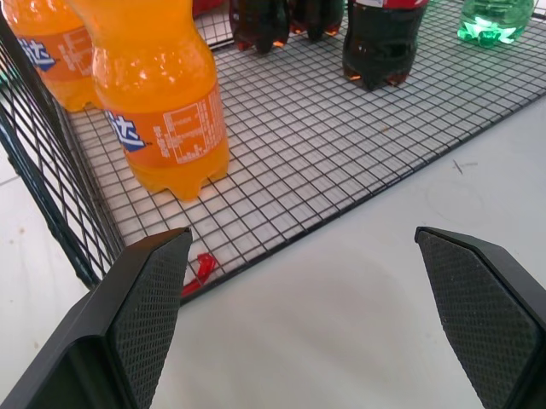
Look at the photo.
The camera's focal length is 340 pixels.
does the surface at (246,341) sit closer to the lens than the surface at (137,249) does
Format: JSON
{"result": false}
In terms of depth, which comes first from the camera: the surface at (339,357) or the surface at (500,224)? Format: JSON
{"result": "surface at (339,357)"}
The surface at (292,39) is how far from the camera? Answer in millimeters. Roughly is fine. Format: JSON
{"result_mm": 366}
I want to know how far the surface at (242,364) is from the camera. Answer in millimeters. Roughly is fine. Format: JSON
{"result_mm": 144}
